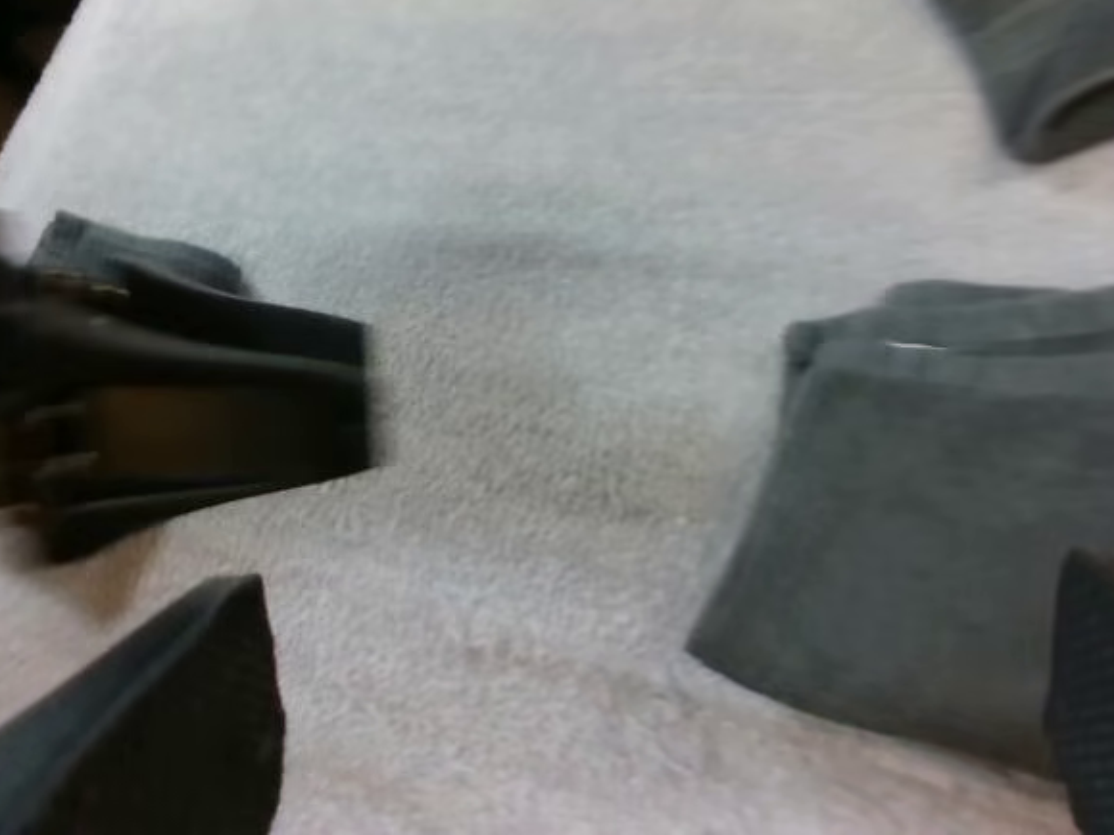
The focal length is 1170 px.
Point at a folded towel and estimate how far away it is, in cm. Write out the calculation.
Location: (961, 492)
Endpoints: (905, 737), (1027, 289)
Apparent span = √((1027 − 905)² + (737 − 289)²) = 464 px
Physical span ≈ 15.7 cm
Depth = focal length × physical span ÷ apparent span = 1170 × 15.7 ÷ 464 = 39.6 cm
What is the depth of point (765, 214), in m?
0.46
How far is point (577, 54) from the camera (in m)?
0.53
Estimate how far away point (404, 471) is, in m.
0.49
